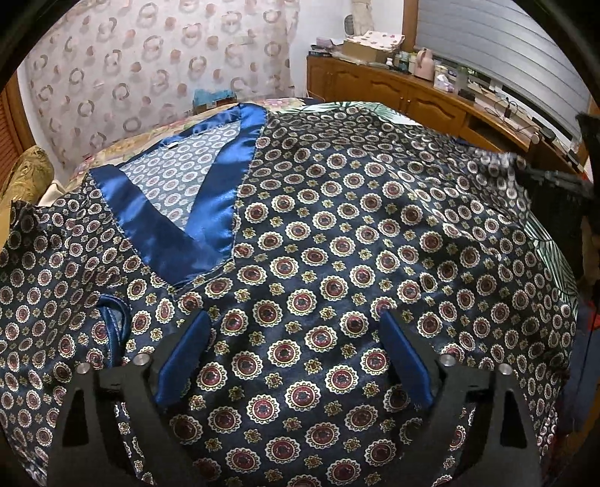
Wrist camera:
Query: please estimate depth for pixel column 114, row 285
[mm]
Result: 115 mm
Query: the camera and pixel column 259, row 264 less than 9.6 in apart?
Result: Yes
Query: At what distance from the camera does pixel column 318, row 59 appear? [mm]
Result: 1445 mm
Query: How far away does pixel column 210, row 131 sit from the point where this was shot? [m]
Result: 0.242 m
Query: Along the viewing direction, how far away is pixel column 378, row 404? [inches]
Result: 3.3 in
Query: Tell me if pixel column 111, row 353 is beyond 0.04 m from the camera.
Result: Yes
